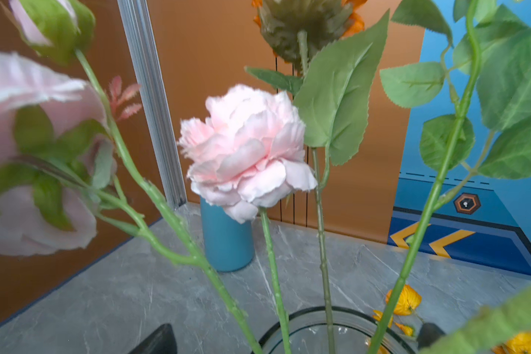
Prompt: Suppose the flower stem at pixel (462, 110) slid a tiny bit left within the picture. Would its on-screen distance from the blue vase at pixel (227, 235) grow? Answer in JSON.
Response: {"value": "no"}

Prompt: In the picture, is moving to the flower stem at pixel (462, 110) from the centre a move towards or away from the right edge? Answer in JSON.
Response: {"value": "towards"}

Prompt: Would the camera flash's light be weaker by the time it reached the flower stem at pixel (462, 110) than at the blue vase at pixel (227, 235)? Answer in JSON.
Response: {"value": "no"}

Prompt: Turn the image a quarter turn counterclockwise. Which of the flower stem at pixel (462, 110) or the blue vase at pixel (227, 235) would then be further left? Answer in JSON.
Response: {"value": "the flower stem"}

